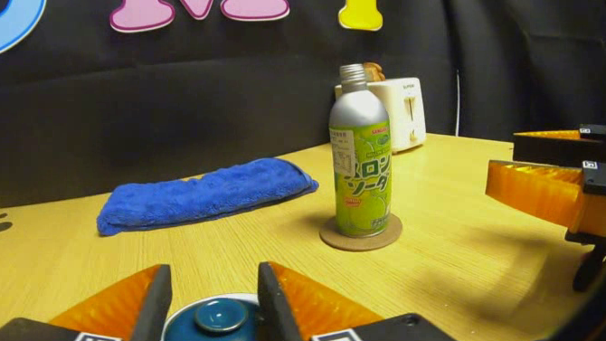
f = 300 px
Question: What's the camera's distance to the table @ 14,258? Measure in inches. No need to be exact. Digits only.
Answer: 9

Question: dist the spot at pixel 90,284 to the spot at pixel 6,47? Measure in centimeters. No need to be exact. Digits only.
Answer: 47

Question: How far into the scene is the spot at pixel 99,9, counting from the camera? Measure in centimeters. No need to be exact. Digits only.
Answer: 33

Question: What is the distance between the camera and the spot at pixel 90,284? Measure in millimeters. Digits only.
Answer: 223

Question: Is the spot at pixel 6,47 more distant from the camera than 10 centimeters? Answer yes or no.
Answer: yes

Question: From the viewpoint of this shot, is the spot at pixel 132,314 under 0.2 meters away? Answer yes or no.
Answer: yes

